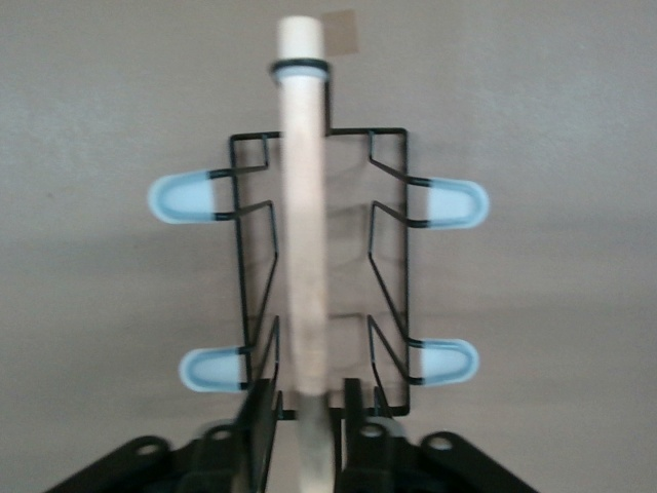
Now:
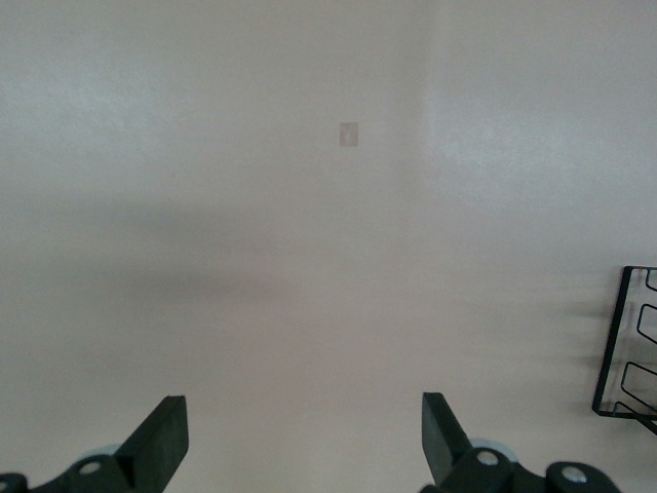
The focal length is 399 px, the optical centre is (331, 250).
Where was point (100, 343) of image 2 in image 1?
out of view
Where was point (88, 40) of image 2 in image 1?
out of view
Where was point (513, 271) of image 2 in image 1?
out of view
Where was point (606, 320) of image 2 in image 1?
out of view
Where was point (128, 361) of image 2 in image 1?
[32, 476]
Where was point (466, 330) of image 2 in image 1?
[592, 350]
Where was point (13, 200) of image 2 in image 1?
out of view
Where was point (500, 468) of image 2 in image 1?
on the gripper
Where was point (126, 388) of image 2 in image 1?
out of view
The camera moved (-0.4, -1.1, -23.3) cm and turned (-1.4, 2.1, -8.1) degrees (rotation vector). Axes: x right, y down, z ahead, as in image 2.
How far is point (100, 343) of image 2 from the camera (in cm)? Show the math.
Match in image 1: out of view, so can't triangulate
Depth ≈ 56.7 cm
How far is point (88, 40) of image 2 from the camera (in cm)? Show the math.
Match in image 1: out of view, so can't triangulate
Depth ≈ 48.8 cm
